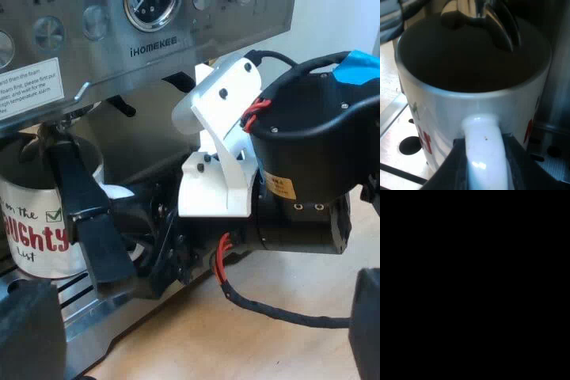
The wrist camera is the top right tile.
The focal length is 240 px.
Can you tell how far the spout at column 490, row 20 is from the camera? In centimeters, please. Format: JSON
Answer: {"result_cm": 11.9}
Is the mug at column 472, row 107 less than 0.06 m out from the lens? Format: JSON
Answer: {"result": false}
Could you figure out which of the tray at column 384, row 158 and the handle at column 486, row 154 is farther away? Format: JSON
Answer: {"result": "tray"}
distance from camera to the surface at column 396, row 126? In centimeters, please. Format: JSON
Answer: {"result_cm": 22.0}
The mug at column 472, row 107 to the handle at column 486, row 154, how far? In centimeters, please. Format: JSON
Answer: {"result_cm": 2.3}
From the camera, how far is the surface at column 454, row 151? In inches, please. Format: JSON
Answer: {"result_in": 3.6}
